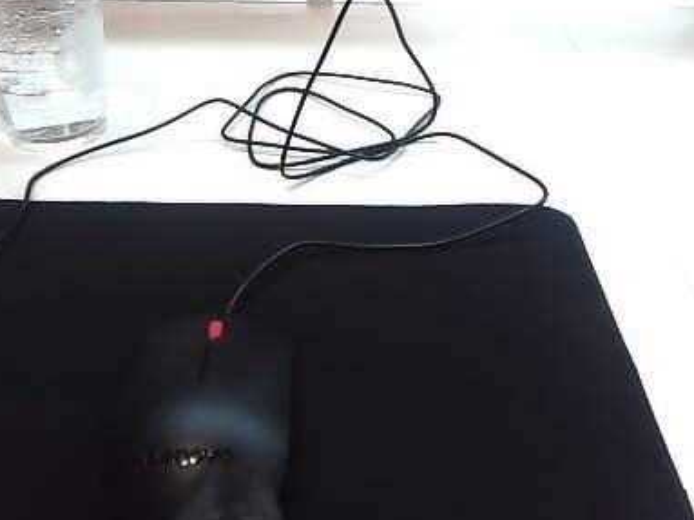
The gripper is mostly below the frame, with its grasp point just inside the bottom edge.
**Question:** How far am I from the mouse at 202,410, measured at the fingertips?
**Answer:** ~6.7 inches

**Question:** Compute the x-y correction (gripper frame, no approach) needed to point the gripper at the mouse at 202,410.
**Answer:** 1.2 inches to the left, 4.6 inches down

